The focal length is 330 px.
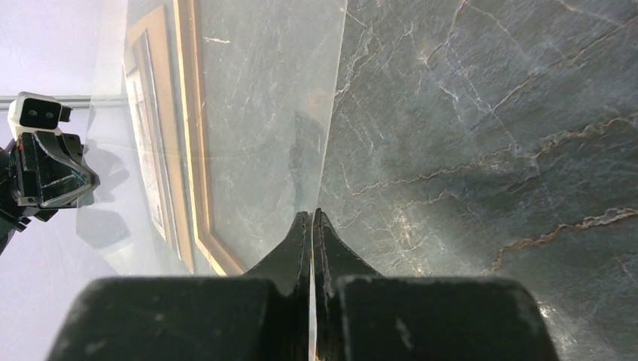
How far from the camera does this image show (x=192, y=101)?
380 millimetres

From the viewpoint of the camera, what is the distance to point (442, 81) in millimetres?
132

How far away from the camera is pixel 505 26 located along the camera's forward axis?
0.363ft

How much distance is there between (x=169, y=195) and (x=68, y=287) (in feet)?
1.657

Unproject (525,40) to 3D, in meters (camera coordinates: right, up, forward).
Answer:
(0.069, 0.047, 0.106)

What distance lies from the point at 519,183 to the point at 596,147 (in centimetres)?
2.5

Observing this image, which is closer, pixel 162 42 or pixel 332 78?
pixel 332 78

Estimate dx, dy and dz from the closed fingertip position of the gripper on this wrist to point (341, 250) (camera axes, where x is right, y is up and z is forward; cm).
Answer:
(0.9, -0.4, -5.3)

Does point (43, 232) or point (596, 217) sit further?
point (43, 232)

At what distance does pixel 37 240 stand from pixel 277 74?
0.913 m

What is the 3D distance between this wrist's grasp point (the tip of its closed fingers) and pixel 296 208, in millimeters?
93

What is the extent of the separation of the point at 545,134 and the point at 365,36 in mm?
94

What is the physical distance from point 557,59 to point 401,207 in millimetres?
86

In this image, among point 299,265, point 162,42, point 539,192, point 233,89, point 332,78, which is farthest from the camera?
point 162,42

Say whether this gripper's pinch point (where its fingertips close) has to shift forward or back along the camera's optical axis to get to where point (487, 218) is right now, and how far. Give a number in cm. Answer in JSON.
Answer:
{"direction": "back", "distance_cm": 2.3}

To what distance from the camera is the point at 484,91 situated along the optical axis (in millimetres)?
120

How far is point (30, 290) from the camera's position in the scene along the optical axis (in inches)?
30.63

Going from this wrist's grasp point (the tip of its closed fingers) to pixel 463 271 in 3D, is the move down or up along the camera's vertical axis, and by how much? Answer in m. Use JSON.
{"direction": "down", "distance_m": 0.022}

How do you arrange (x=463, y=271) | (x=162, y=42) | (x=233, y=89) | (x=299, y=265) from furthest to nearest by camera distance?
(x=162, y=42) → (x=233, y=89) → (x=463, y=271) → (x=299, y=265)

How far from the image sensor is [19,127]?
420mm

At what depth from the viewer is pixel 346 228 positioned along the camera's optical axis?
197 millimetres

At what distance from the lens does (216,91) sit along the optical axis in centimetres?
32.9

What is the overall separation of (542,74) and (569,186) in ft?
0.121

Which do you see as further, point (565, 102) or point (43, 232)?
point (43, 232)

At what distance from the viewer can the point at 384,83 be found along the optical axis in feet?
0.513

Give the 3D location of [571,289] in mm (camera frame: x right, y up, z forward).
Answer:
(85, -36, 108)

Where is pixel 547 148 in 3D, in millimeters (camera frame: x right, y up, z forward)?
(76, 11, 107)
